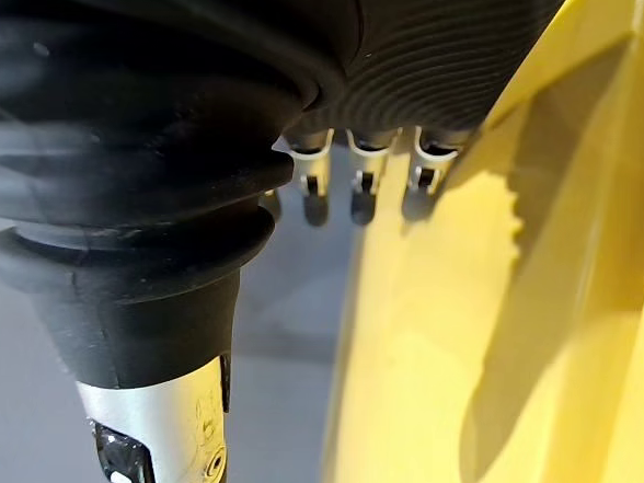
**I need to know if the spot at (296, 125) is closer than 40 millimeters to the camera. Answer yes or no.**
No

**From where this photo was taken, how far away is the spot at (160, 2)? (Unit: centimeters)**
4.0 centimeters

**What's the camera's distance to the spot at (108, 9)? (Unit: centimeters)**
3.7 centimeters

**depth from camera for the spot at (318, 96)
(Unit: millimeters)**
71 millimeters

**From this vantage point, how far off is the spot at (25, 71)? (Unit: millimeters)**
39 millimeters

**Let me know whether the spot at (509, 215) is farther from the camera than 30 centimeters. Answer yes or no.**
No

